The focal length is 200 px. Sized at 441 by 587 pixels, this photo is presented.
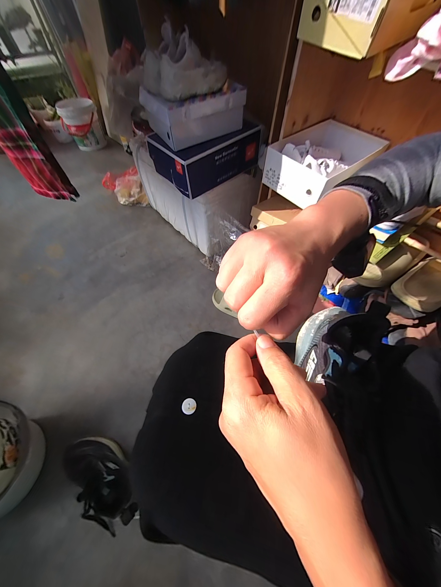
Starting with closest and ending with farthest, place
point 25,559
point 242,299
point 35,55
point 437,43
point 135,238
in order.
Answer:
point 242,299, point 437,43, point 25,559, point 135,238, point 35,55

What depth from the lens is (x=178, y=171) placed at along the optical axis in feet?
1.949

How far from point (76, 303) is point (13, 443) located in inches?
18.89

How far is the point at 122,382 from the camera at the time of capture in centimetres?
67.4

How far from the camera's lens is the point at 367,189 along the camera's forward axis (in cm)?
19.5

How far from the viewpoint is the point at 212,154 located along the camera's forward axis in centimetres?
58.7

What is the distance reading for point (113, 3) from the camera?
2.658ft

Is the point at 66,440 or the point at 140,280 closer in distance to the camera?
the point at 66,440

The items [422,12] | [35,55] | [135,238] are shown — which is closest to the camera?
[422,12]

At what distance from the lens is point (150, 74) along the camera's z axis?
496 millimetres

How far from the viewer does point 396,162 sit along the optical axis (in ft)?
0.689

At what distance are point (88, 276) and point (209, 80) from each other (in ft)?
2.767

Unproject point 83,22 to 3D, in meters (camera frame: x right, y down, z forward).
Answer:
(-0.728, -1.444, 1.054)

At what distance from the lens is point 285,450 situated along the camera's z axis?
0.108 metres

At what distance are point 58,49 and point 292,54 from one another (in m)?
1.993

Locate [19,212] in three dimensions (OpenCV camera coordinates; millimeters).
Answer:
(-1138, -459, 1118)

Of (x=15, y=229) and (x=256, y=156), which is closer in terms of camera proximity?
(x=256, y=156)

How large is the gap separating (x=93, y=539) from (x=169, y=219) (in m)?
1.146

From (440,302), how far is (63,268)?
4.454 feet

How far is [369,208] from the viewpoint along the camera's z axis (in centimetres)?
19.2

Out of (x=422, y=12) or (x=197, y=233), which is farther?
(x=197, y=233)

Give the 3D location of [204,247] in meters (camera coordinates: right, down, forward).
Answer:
(-0.073, -0.211, 0.915)

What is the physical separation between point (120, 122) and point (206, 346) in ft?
2.947
